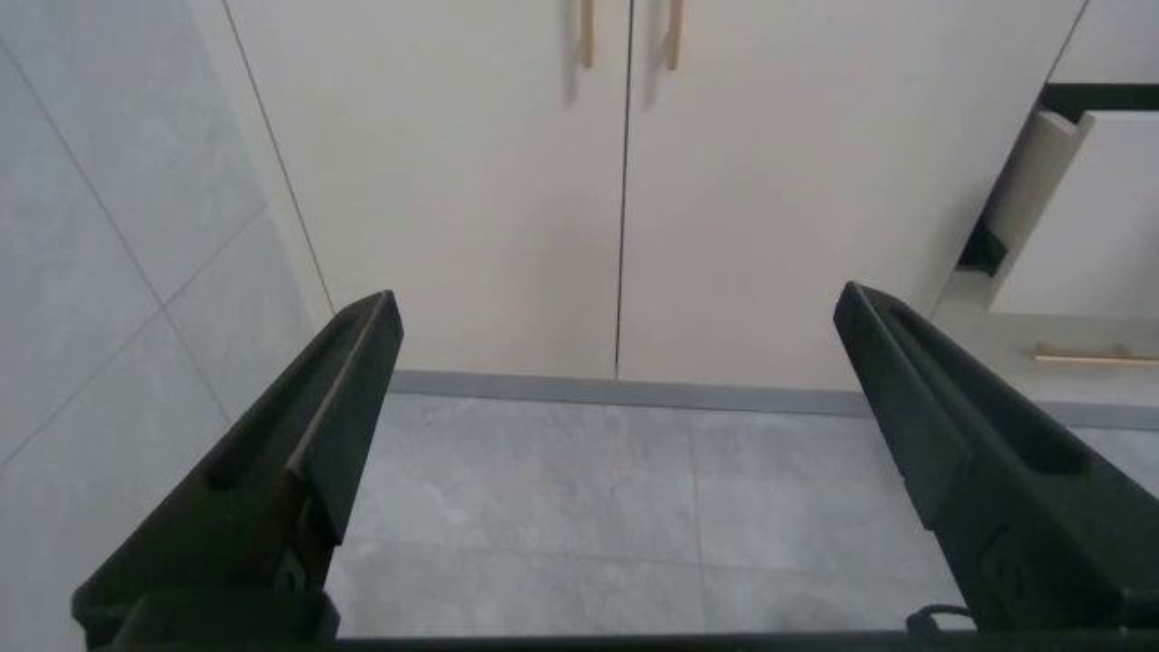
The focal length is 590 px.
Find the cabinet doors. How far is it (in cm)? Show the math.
Position in the image: (616, 163)
Edges: (292, 189), (622, 189)
Size in pixels = 622 − 292 = 330 px
Real size ≈ 39.5 cm
Depth = focal length × real size / size in pixels = 590 × 39.5 / 330 = 70.6 cm
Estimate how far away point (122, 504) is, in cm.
53.1
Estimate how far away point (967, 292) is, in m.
0.739
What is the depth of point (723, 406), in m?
0.984
